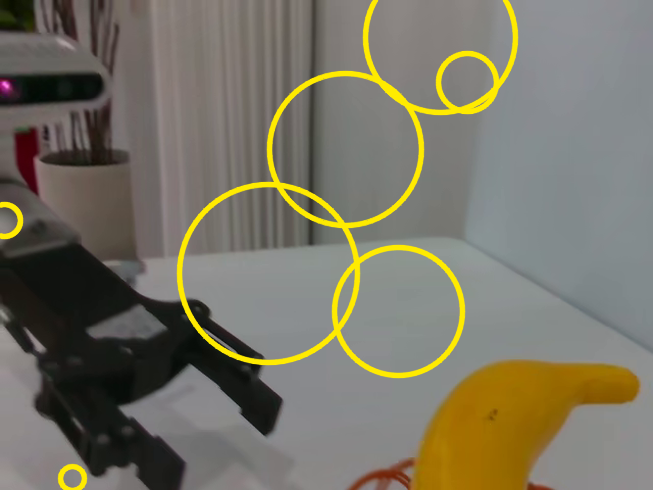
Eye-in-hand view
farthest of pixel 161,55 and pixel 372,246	pixel 161,55
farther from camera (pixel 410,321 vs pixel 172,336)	pixel 410,321
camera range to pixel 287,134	1.779m
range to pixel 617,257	0.500m
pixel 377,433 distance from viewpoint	0.364m
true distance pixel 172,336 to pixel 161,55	1.439m
